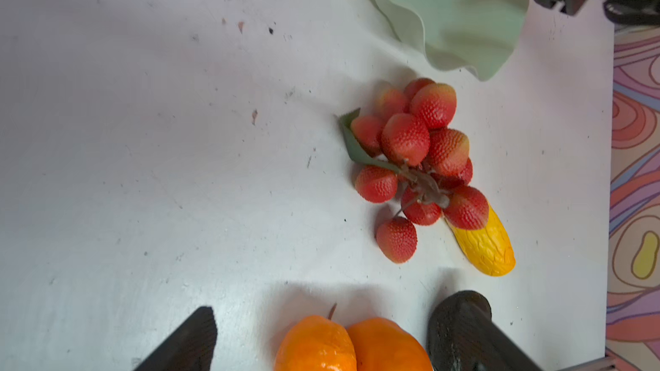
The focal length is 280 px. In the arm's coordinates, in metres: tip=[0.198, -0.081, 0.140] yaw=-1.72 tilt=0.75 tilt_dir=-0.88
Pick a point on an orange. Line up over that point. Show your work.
Orange: pixel (314, 366)
Going straight down, the gripper lands at: (232, 248)
Offset right in the image ≈ 0.044 m
Offset up in the image ≈ -0.069 m
Image right, in the arm's axes = (cos(yaw), sin(yaw)) = (cos(-1.72), sin(-1.72)) = (-0.149, -0.989)
Image up, in the arm's axes = (-sin(yaw), cos(yaw)) = (0.989, -0.149)
Move = offset right × image right + offset up × image up = 0.044 × (-0.149, -0.989) + (-0.069) × (0.989, -0.149) = (-0.075, -0.033) m
New position = tip + move = (0.198, -0.081) + (-0.075, -0.033) = (0.123, -0.114) m
Length of the move = √((-0.075)² + (-0.033)²) = 0.082 m
Already lined up (within 0.02 m)? 0.082 ≥ 0.02, so no
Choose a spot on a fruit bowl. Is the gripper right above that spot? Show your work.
Fruit bowl: pixel (455, 16)
Going straight down, the gripper lands at: (232, 248)
Offset right in the image ≈ 0.253 m
Offset up in the image ≈ 0.230 m
Image right, in the arm's axes = (cos(yaw), sin(yaw)) = (cos(-1.72), sin(-1.72)) = (-0.149, -0.989)
Image up, in the arm's axes = (-sin(yaw), cos(yaw)) = (0.989, -0.149)
Move = offset right × image right + offset up × image up = 0.253 × (-0.149, -0.989) + 0.230 × (0.989, -0.149) = (0.190, -0.284) m
New position = tip + move = (0.198, -0.081) + (0.190, -0.284) = (0.388, -0.365) m
Length of the move = √(0.190² + (-0.284)²) = 0.342 m
Lined up (within 0.02 m)? 0.342 ≥ 0.02, so no
